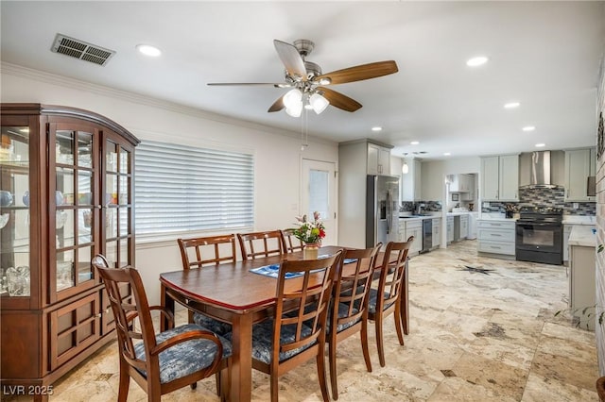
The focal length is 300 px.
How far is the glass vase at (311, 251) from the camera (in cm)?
254.3
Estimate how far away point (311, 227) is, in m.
2.52
